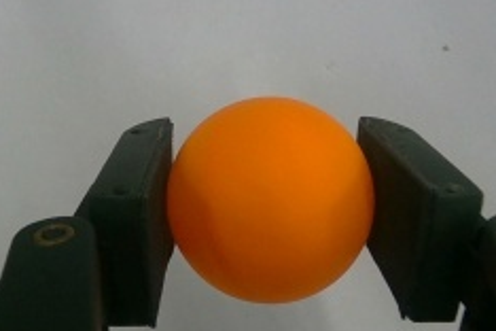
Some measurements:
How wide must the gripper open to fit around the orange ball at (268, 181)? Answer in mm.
Around 41 mm
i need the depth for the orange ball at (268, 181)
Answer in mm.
Around 85 mm
